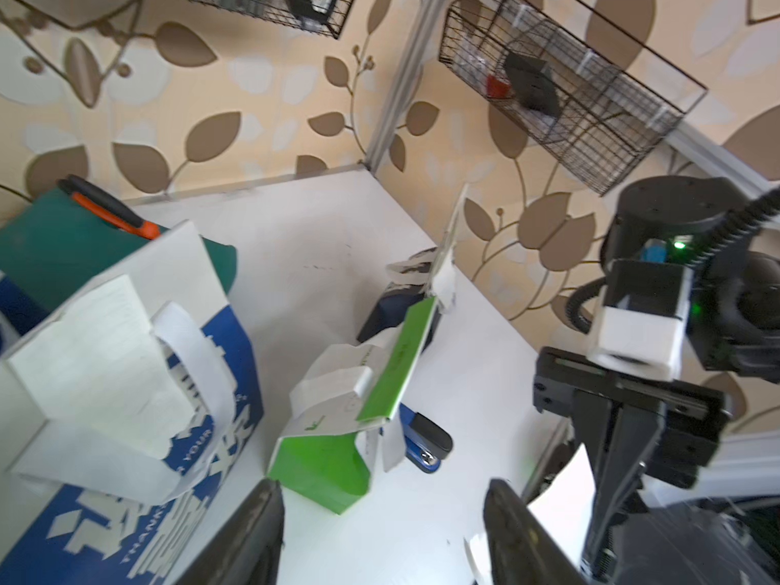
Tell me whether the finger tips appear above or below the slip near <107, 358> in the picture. In the picture, the finger tips are below the slip near <107, 358>.
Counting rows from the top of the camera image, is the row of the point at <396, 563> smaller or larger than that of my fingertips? The row number is larger for the point at <396, 563>.
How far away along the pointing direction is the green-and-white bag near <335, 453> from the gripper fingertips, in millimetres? 165 millimetres from the fingertips.
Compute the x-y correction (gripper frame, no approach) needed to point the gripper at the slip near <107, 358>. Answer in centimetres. Go 17 centimetres left and 3 centimetres down.
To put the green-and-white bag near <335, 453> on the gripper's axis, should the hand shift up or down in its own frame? It's down in the gripper's frame.
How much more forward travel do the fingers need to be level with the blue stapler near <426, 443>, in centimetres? 27 centimetres ahead.
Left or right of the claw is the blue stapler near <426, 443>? right
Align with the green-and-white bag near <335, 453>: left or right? Should be left.
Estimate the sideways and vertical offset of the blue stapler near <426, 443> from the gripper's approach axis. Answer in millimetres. It's 57 millimetres right and 277 millimetres down.
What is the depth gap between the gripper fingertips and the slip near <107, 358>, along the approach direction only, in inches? Around 4 inches forward.
